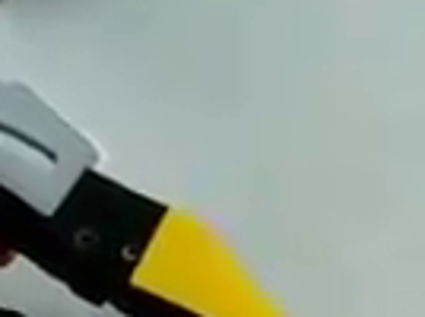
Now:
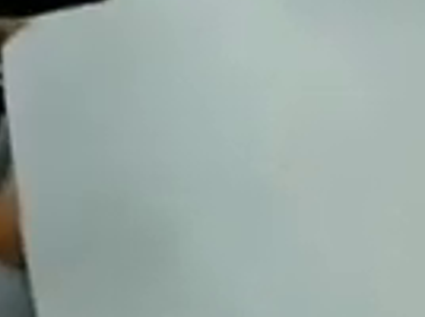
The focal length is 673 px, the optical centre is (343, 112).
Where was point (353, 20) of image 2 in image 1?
[72, 114]
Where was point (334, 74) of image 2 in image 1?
hidden
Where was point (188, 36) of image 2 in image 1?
out of view
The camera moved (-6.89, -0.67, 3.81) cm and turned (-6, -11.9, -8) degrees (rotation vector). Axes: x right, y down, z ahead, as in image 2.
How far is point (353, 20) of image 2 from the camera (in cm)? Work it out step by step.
In image 1: (72, 114)
Lens distortion: too large to triangulate
Depth: about 30.2 cm
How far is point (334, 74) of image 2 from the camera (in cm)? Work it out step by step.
In image 1: hidden, so can't triangulate
Depth: about 27.6 cm
